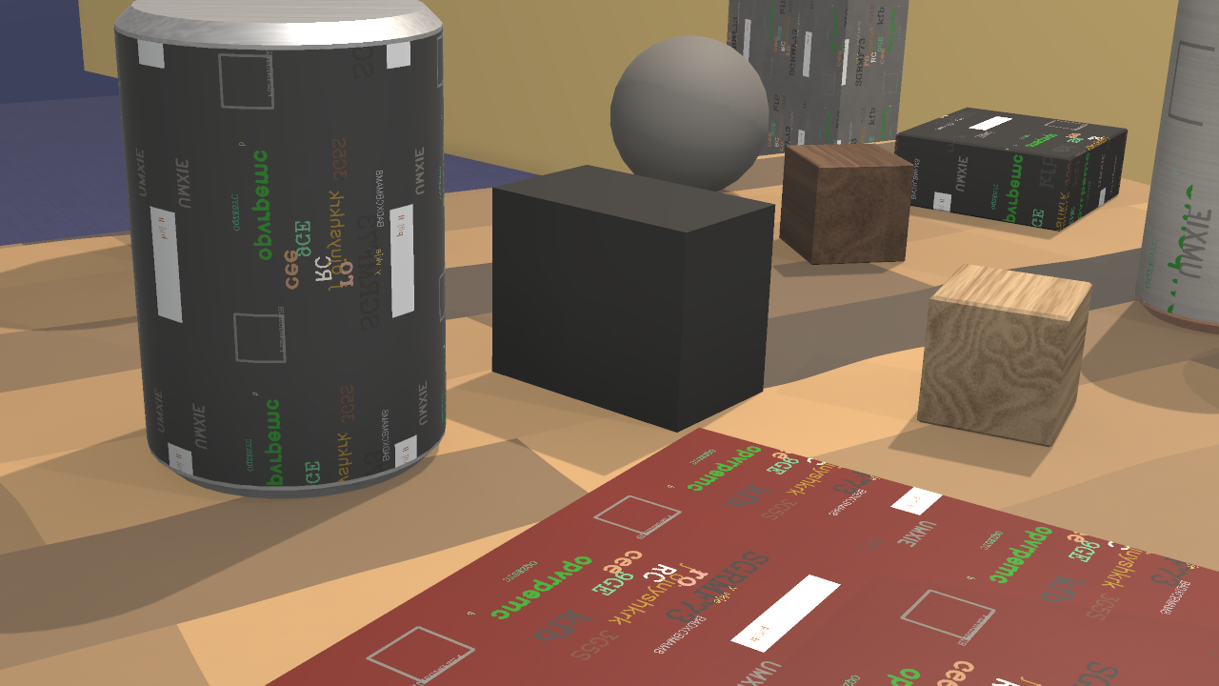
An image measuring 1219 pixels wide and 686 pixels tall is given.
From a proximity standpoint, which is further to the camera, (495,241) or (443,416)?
(495,241)

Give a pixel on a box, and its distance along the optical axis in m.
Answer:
[1013, 167], 0.607 m

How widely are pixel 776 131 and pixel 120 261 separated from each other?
1.428m

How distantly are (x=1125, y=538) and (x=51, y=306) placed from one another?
0.331 m

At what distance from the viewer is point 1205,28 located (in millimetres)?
464

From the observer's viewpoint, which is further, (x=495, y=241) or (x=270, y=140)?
(x=495, y=241)

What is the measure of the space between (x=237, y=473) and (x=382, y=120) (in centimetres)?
8.8

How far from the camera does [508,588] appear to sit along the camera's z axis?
0.267 m

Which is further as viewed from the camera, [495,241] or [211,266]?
[495,241]

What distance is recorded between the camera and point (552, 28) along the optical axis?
365.2cm

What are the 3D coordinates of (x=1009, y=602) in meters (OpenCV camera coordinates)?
(0.071, 0.046, 0.267)

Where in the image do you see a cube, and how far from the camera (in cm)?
[1004, 353], 39.3 cm

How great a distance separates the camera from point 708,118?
0.602 m

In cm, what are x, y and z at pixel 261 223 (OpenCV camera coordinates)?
(-7.5, -2.6, 32.7)

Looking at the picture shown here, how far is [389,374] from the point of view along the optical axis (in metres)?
0.351

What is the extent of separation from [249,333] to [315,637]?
0.075m

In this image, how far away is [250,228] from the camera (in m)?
0.327

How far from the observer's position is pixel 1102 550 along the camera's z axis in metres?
0.287

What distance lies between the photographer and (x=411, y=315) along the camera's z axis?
353 mm
